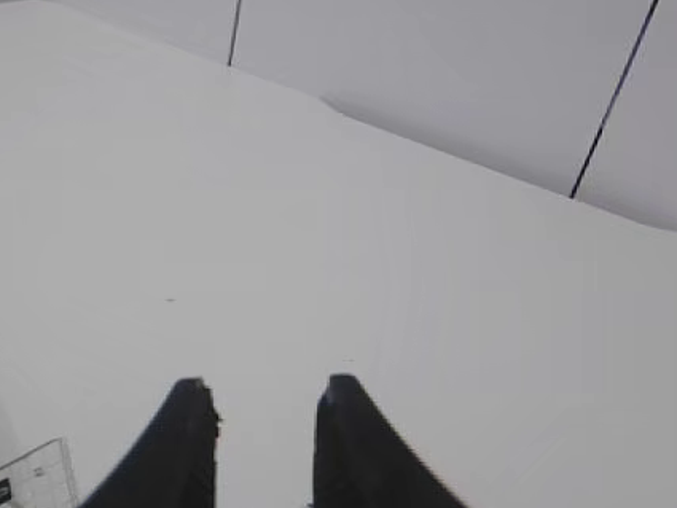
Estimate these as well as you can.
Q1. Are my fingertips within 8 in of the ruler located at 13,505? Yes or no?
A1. Yes.

